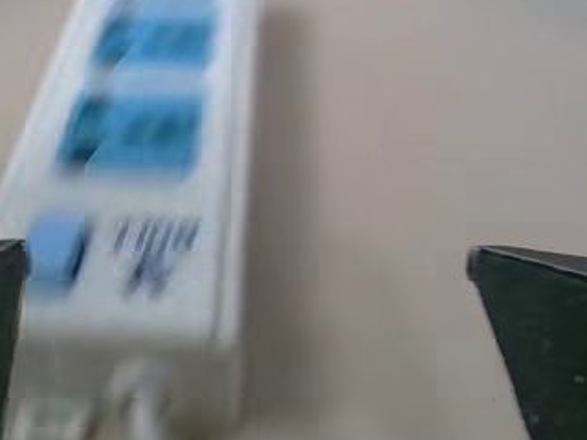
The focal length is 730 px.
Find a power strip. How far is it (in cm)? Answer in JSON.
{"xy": [121, 191], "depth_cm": 16.7}
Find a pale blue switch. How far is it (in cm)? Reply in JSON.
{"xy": [57, 237], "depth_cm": 15.7}
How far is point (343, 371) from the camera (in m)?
0.172
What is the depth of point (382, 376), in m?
0.171
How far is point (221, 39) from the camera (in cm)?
21.2
